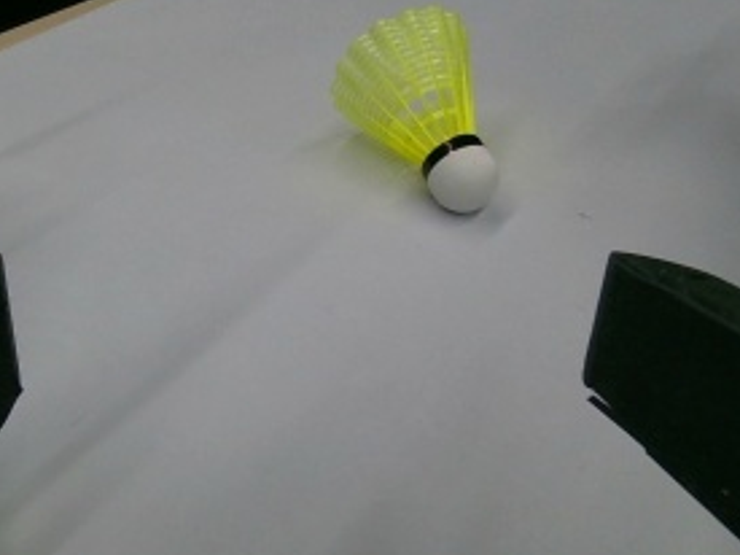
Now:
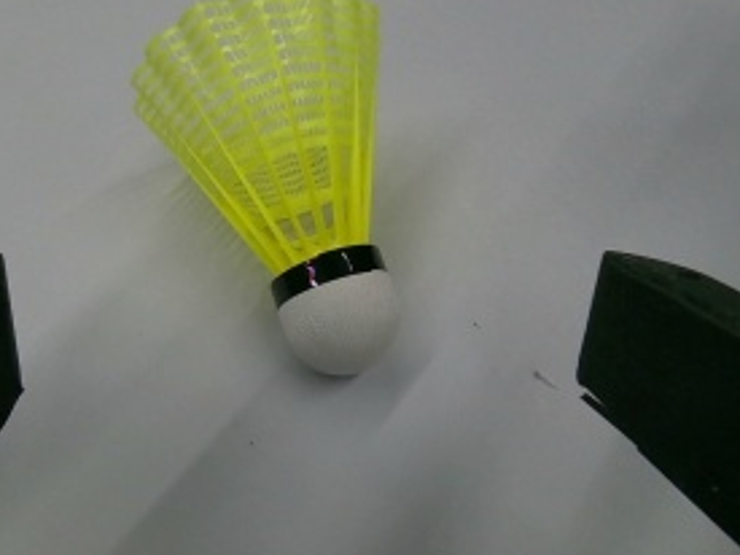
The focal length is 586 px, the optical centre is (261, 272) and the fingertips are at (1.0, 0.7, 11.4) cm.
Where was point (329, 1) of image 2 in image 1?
[446, 20]
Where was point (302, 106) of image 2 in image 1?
[437, 67]
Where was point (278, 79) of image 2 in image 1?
[424, 54]
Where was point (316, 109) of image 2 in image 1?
[444, 68]
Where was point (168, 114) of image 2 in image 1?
[358, 81]
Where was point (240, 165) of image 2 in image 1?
[403, 98]
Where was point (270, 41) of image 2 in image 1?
[419, 37]
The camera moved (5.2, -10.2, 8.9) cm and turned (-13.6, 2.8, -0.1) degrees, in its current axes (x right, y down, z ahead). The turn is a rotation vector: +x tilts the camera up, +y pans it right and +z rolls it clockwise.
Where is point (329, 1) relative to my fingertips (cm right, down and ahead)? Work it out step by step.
Same point in image 1: (446, 20)
Lens distortion: small
With the camera's turn undone = (446, 20) rotated by (13.6, -2.8, 0.1) degrees = (440, -161)
Shift in y = -161 - 1 = -162 px
Pixels from centre = -161 - 272 = -433 px
Depth = (focal length * move down - pixels from centre * move ahead) / shift = (586 * (-10.2) - (-433) * 8.9) / (-162) = (-5977.2 - (-3853.7)) / (-162) = -2123.5 / (-162) = 13.1 cm
Right of the camera = (x - centre x) * depth / focal length = (329 - 261) * 13.1 / 586 = 1.5 cm
Down from the camera = (y - centre y) * depth / focal length = (1 - 272) * 13.1 / 586 = -6.1 cm
From the fingertips = (right, down, depth) - fingertips = (1.5, -6.1, 13.1) - (1.0, 0.7, 11.4) = (0.5, -6.8, 1.7) cm
Is that point where the fingertips would close? no
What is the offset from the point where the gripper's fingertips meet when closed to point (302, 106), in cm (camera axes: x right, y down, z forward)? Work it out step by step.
Same point in image 1: (437, 67)
Lens distortion: small
With the camera's turn undone = (437, 67) rotated by (13.6, -2.8, 0.1) degrees = (426, -102)
Shift in y = -102 - 106 = -208 px
Pixels from centre = -102 - 272 = -374 px
Depth = (focal length * move down - pixels from centre * move ahead) / shift = (586 * (-10.2) - (-374) * 8.9) / (-208) = (-5977.2 - (-3328.6)) / (-208) = -2648.6 / (-208) = 12.7 cm
Right of the camera = (x - centre x) * depth / focal length = (302 - 261) * 12.7 / 586 = 0.9 cm
Down from the camera = (y - centre y) * depth / focal length = (106 - 272) * 12.7 / 586 = -3.6 cm
From the fingertips = (right, down, depth) - fingertips = (0.9, -3.6, 12.7) - (1.0, 0.7, 11.4) = (-0.1, -4.3, 1.3) cm
Is that point where the fingertips would close? no
